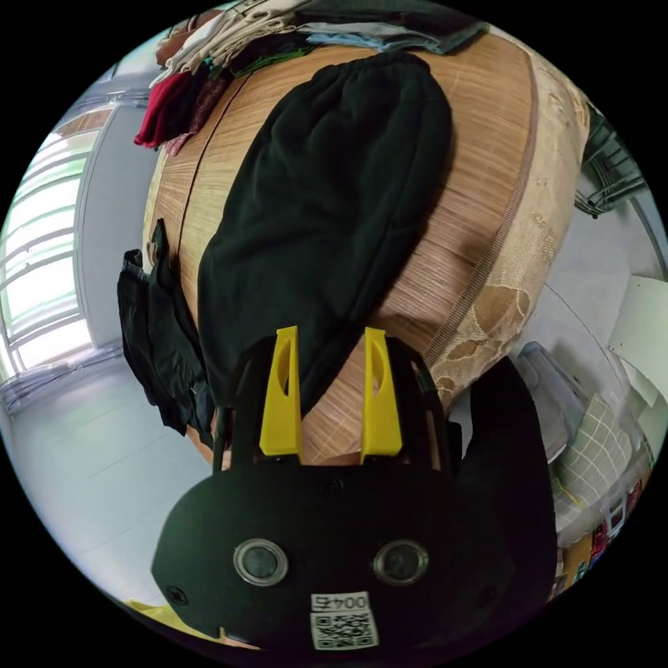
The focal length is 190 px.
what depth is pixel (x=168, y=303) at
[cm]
In this image, the depth of pixel (x=168, y=303) is roughly 42.1 centimeters.
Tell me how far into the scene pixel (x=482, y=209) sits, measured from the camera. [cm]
The distance between the lens and pixel (x=482, y=209) is 12.2 centimeters.
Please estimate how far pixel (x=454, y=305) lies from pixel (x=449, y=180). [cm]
In the real scene, pixel (x=454, y=305) and pixel (x=449, y=180) are separated by 12.3 centimeters, point to point.
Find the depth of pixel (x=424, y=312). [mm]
The camera is separated from pixel (x=424, y=312) by 177 millimeters.
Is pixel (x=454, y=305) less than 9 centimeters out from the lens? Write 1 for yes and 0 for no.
0
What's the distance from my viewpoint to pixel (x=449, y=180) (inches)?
Pixel (x=449, y=180) sits 5.0 inches from the camera.
